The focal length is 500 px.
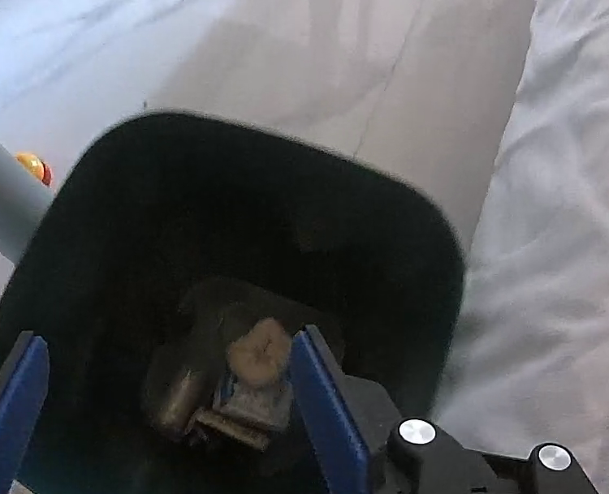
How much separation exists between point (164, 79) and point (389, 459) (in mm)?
609

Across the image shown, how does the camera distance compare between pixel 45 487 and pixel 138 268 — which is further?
pixel 138 268

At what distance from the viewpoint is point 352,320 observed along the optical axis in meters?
0.45

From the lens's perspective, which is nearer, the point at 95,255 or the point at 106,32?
the point at 95,255

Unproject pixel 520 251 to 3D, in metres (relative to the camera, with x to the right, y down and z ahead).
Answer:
(0.109, 0.004, 0.233)

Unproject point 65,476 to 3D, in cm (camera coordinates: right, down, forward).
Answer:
(-12.5, 13.3, 23.6)

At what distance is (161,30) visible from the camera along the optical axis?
0.63 m

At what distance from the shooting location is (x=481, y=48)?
641mm

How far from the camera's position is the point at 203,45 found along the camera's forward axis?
62.0 cm

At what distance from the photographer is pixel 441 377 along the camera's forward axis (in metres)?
0.24

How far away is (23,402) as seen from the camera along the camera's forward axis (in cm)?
8.6

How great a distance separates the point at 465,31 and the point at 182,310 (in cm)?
54.1

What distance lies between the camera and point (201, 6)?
645mm

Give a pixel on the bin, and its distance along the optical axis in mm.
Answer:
(219, 309), 495 mm

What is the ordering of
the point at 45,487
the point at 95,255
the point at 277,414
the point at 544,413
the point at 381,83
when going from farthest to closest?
1. the point at 381,83
2. the point at 277,414
3. the point at 95,255
4. the point at 45,487
5. the point at 544,413

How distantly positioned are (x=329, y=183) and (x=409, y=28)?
476 millimetres

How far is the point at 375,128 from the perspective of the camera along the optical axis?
58.9 centimetres

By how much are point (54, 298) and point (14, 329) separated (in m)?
0.04
